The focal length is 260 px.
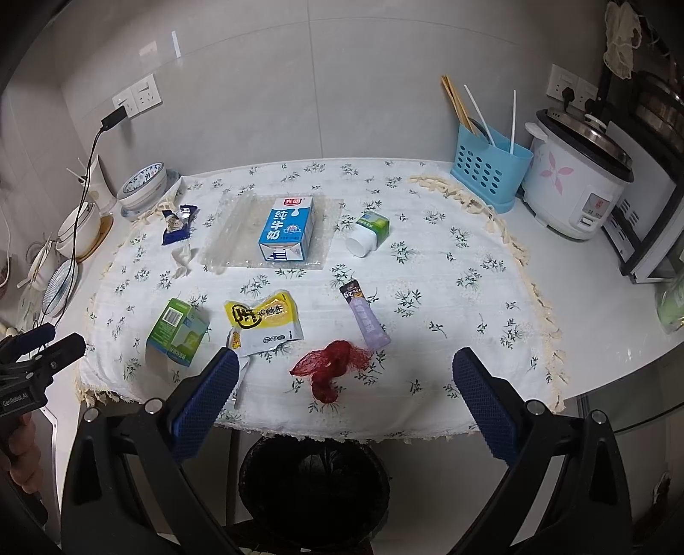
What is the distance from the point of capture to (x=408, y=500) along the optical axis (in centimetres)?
74.5

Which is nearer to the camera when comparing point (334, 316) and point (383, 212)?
point (334, 316)

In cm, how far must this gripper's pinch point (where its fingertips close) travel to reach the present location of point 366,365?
18.5

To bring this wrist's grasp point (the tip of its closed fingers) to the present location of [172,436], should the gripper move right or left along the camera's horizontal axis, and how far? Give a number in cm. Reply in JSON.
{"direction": "left", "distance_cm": 5.3}

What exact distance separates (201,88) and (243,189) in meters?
0.277

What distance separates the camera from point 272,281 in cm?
37.9

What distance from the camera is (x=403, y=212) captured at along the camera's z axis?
0.455 metres

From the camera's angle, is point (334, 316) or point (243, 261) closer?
point (334, 316)

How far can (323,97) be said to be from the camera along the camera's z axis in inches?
17.93

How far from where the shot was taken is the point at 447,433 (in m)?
0.255

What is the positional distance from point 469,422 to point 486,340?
111 mm

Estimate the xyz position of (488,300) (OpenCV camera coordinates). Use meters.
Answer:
(0.203, 0.032, 0.343)

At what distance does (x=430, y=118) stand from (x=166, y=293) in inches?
24.68

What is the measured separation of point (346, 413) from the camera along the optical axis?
267mm

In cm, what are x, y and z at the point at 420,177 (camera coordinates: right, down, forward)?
(15.1, -21.2, 51.1)

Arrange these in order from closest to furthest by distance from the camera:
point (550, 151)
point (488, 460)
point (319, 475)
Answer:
point (550, 151), point (319, 475), point (488, 460)

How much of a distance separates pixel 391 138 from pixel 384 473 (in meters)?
0.692

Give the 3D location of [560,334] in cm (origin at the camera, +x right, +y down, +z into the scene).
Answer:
(32.4, 8.7, 29.9)

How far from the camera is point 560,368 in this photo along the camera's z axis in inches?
10.59

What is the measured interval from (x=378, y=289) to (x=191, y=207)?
1.405 feet

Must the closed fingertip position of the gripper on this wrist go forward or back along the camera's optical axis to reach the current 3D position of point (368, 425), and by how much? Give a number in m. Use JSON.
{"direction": "forward", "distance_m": 0.130}

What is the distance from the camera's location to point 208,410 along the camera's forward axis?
7.6cm

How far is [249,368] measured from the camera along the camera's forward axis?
0.301m

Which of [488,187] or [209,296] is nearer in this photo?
[209,296]

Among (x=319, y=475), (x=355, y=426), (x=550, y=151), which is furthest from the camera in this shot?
(x=319, y=475)

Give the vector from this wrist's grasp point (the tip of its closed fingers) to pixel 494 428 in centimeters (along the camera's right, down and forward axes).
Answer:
(4.7, 1.3, -6.3)

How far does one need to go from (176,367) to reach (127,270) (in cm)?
28.8
